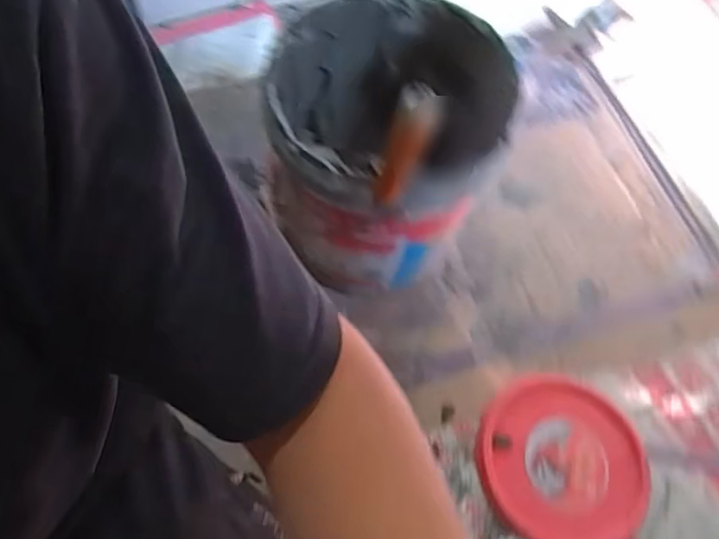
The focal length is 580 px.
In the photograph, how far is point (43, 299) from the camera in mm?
208

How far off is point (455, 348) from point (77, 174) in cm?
79.6

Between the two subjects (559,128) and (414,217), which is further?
(559,128)

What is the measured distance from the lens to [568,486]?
83.3 centimetres

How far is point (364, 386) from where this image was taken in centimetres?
30.0

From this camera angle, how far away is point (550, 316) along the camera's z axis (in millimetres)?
976

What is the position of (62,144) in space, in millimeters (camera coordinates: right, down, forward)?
(-93, -39, 181)

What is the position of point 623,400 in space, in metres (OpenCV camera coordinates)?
(0.413, 0.206, 0.913)

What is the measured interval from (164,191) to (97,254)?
0.03m

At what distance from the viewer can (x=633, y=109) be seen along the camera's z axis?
1240mm

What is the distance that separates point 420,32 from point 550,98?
0.49m

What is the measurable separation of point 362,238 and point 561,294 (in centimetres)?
43.0

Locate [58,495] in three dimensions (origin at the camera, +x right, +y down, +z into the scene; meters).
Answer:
(-0.192, 0.144, 0.358)

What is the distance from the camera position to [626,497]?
2.711ft

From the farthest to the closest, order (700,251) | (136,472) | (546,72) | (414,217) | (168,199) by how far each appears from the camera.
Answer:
1. (546,72)
2. (700,251)
3. (414,217)
4. (136,472)
5. (168,199)

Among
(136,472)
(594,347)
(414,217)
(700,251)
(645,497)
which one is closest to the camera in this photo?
(136,472)

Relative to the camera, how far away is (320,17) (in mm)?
762

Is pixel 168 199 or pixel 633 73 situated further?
pixel 633 73

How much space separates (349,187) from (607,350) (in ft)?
1.74

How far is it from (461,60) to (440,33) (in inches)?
1.87

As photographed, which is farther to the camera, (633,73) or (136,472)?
(633,73)

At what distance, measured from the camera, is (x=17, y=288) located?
7.78 inches

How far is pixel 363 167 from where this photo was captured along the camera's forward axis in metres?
0.64
